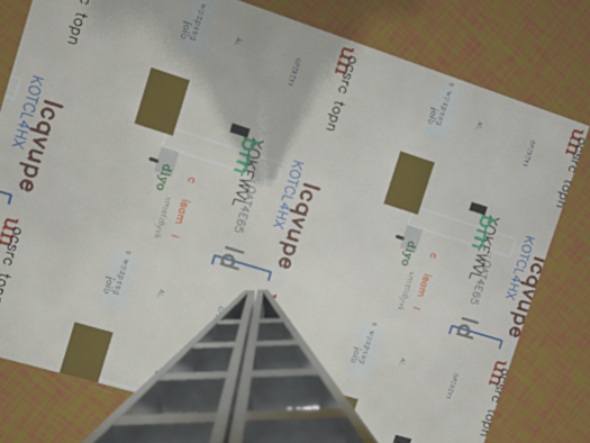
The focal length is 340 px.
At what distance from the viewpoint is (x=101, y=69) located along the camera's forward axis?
169 mm

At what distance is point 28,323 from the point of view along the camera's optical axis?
0.575 ft

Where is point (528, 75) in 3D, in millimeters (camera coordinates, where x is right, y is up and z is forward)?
(128, 80, 188)

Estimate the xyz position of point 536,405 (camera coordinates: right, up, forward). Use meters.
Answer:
(0.138, -0.105, 0.202)

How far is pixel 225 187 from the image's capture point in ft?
0.586

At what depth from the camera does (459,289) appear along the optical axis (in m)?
0.193

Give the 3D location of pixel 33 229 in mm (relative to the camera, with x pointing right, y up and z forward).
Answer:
(-132, -4, 172)

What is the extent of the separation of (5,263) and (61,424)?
3.48 inches

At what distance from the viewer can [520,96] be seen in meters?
0.188

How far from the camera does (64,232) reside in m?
0.174

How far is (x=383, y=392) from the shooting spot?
0.194m

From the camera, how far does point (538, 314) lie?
198 millimetres

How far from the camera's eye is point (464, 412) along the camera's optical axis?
0.198 m

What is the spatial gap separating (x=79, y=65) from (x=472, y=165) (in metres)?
0.211
